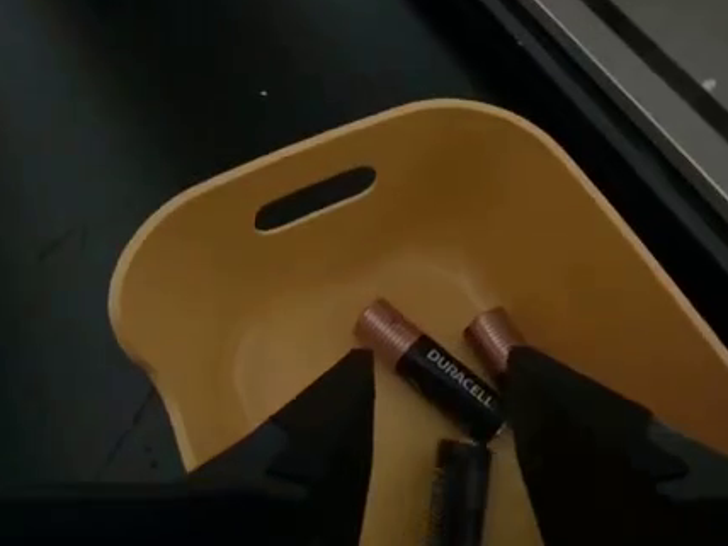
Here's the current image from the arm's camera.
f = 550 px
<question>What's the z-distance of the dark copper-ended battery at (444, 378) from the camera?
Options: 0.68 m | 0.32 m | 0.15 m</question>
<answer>0.15 m</answer>
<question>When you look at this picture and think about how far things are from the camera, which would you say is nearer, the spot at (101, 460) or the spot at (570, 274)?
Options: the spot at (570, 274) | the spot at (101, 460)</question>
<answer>the spot at (570, 274)</answer>
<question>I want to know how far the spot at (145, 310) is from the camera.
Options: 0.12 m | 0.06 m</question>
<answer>0.12 m</answer>
